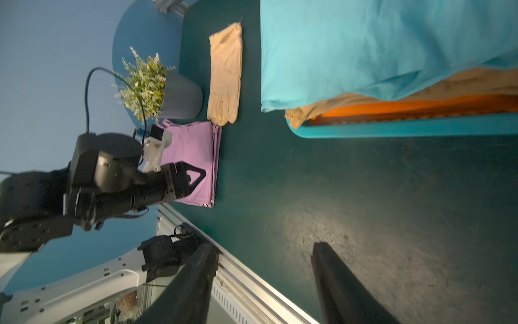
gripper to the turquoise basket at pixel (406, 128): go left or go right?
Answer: right
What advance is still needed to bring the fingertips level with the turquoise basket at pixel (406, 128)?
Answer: about 10.2 cm
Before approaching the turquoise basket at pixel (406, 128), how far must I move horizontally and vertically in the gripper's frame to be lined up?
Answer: right 13.2 cm; up 3.5 cm
